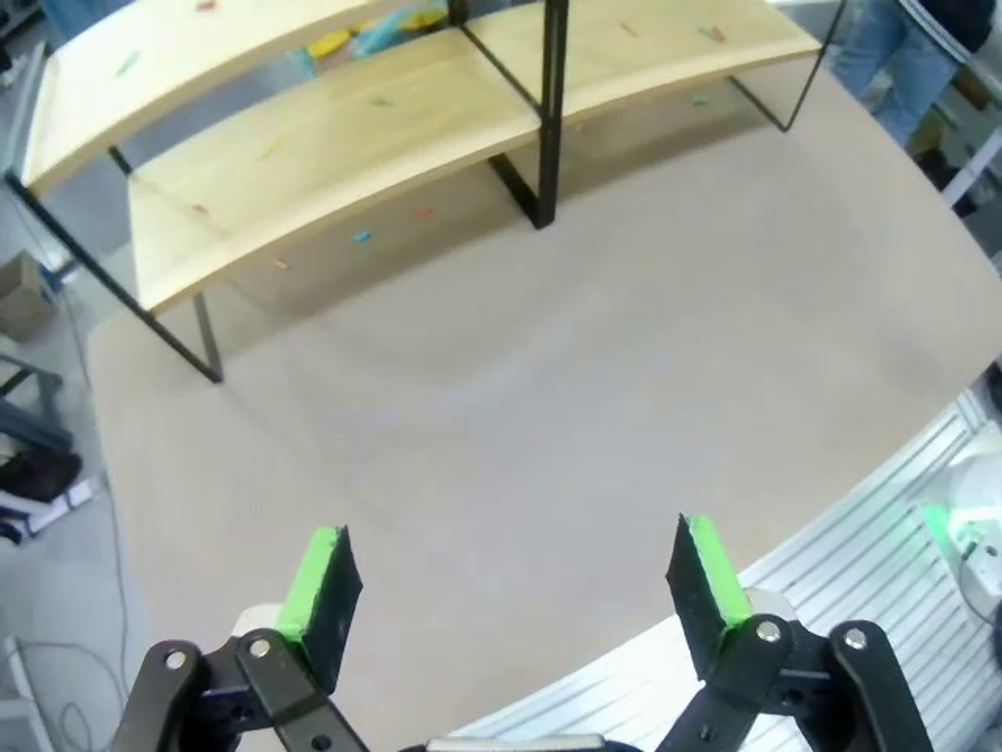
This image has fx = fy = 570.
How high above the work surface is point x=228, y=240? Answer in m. Around 0.162 m
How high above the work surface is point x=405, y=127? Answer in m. Around 0.161 m
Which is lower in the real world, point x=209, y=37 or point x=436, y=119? Point x=436, y=119
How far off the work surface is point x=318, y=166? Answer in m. Around 0.161 m
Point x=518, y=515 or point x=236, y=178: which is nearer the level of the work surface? Point x=518, y=515
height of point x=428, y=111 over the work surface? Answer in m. Around 0.162 m
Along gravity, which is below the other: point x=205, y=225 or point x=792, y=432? Point x=792, y=432
